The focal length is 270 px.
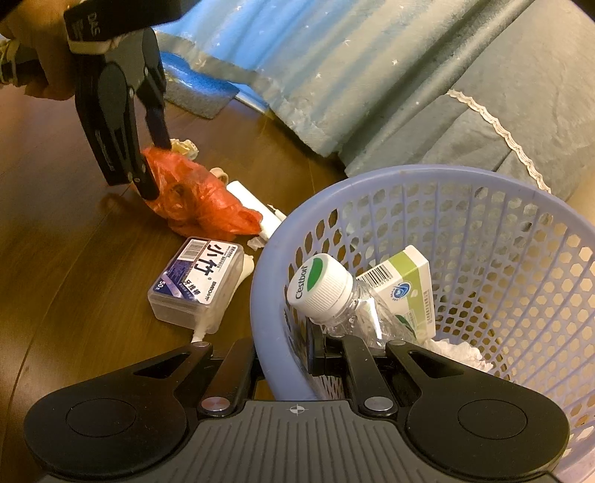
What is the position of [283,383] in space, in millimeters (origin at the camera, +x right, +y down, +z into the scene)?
(2, 29, 92)

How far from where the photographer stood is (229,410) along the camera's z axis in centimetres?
6.6

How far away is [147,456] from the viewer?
4.9 centimetres

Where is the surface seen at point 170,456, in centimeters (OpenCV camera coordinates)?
(-2.1, 3.3, 5.1)

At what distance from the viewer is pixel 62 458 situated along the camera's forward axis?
1.68 inches

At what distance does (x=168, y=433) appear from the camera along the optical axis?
2.21 inches

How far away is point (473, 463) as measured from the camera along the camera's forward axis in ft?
0.139

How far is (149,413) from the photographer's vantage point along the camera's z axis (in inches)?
2.43

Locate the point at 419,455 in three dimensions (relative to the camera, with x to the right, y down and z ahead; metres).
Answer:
(0.029, 0.034, 0.050)

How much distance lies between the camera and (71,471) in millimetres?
41

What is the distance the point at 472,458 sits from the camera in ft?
0.144

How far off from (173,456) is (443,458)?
5.4 cm

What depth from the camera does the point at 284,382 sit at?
92 millimetres
